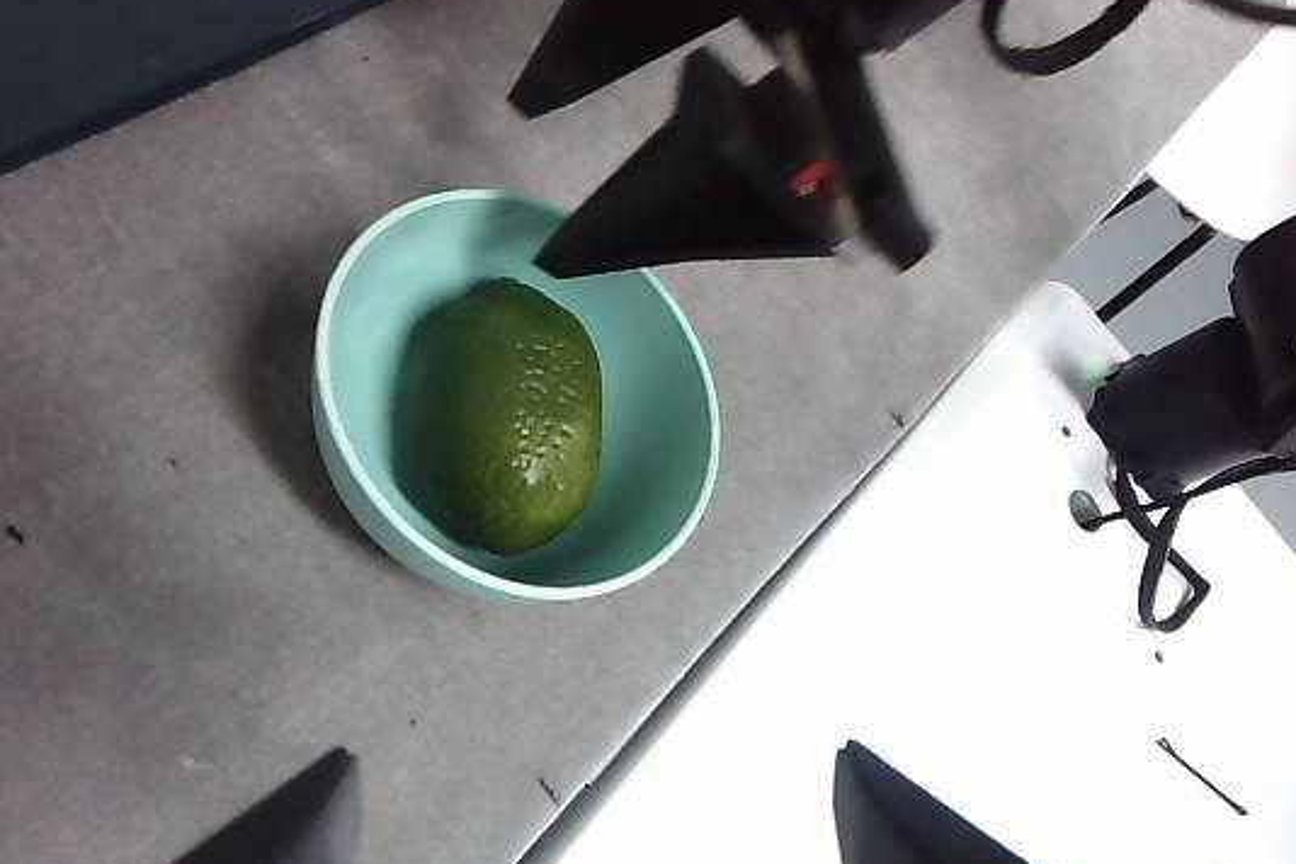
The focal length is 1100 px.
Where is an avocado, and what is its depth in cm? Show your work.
Position in the image: (506, 411)
Edges: (510, 282), (510, 554)
Apparent span = 554 - 282 = 272 px
Actual span ≈ 8.0 cm
Depth = focal length * actual span / apparent span = 1100 * 8.0 / 272 = 32.4 cm
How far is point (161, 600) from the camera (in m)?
0.29
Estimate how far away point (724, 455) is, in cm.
39.8
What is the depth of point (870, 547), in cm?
41.9
